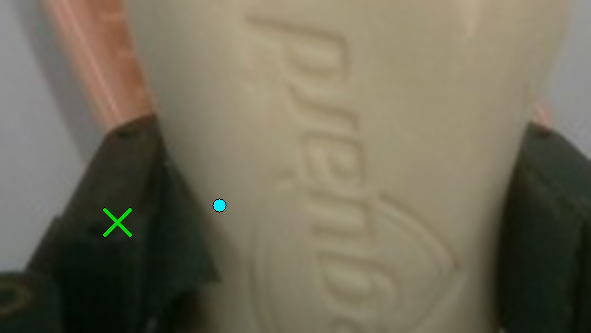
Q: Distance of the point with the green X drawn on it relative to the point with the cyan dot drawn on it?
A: Roughly 1.3 centimeters.
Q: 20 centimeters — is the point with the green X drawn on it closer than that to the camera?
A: Yes.
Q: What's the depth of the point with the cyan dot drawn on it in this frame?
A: Looks like 8.2 centimeters.
